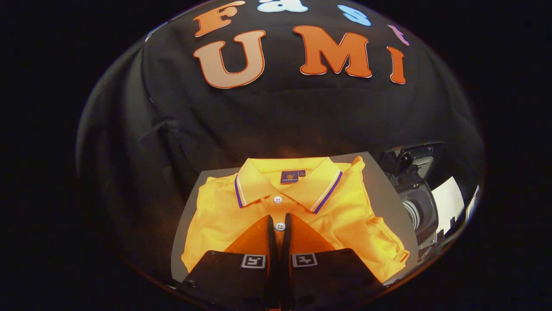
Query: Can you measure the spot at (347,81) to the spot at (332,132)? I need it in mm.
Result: 311mm
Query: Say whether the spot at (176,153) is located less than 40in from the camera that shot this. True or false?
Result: true
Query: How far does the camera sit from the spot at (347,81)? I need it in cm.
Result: 47.6cm
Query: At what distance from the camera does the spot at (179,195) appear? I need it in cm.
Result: 59.6cm
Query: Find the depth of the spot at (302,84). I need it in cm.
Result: 49.9cm
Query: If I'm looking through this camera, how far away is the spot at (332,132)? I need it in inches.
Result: 26.1in
